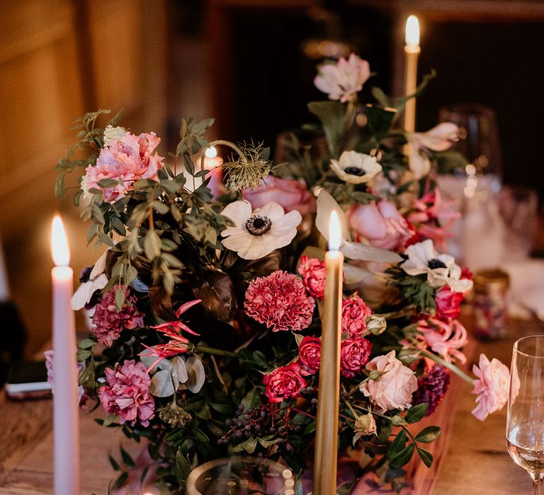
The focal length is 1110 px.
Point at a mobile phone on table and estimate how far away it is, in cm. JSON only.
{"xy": [27, 380], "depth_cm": 133.4}
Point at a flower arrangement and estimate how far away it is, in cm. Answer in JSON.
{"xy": [265, 287], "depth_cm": 103.7}
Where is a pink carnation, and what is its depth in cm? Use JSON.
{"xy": [125, 164], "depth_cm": 100.1}
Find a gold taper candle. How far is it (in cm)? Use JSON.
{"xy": [411, 69], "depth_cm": 138.4}
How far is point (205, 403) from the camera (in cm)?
108.5
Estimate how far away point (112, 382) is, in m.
1.055
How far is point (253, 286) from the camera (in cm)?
104.0
